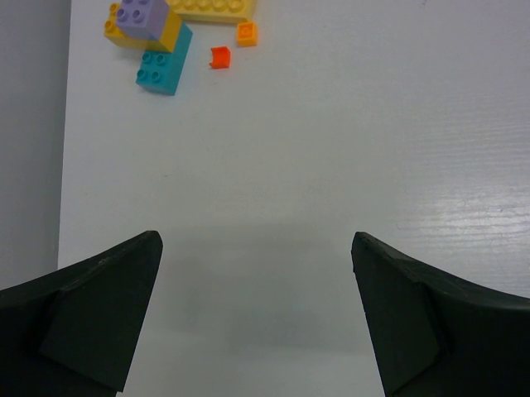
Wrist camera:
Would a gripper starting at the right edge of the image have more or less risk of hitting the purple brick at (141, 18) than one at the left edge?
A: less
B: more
A
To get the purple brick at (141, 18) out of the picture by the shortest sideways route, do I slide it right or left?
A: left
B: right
A
